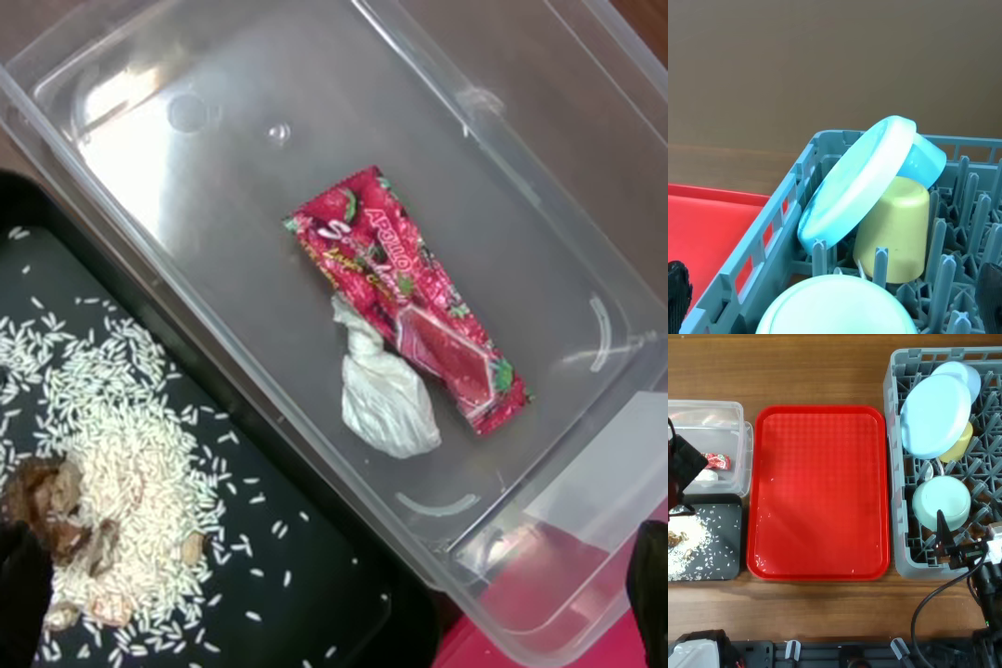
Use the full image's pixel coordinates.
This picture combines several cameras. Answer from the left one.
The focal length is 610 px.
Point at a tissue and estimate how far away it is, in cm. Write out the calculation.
Location: (386, 398)
Edge pixels: (340, 414), (400, 358)
Size in the image = √((400 - 340)² + (414 - 358)²) = 82 px
Physical size ≈ 3.7 cm
Depth = focal length · physical size / size in the image = 610 · 3.7 / 82 = 27.5 cm
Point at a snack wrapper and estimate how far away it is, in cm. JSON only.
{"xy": [423, 307], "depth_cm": 27.8}
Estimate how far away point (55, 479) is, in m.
0.250
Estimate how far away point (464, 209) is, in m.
0.311
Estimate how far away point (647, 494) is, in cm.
21.8
